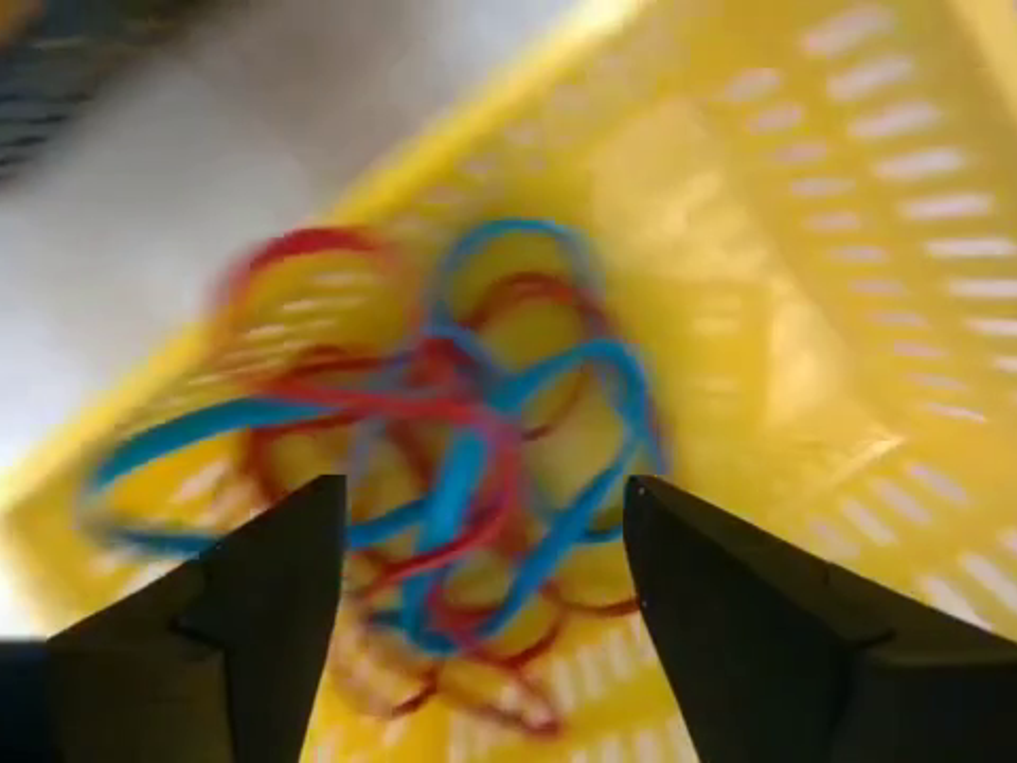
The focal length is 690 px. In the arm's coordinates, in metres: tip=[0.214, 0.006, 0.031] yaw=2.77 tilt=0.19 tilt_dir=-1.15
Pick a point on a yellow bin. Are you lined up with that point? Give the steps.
Yellow bin: pixel (812, 160)
Spot straight below the gripper: (492, 454)
Error right in the image: about 0.051 m
Error up in the image: about 0.053 m
Image right, in the arm's axes = (cos(yaw), sin(yaw)) = (cos(2.77), sin(2.77)) = (-0.932, 0.363)
Image up, in the arm's axes = (-sin(yaw), cos(yaw)) = (-0.363, -0.932)
Move = error right * image right + error up * image up = 0.051 * (-0.932, 0.363) + 0.053 * (-0.363, -0.932) = (-0.067, -0.031) m
New position = tip + move = (0.214, 0.006) + (-0.067, -0.031) = (0.147, -0.025) m
Length of the move = sqrt((-0.067)^2 + (-0.031)^2) = 0.074 m
Lined up (within 0.02 m)? 0.074 >= 0.02, so no
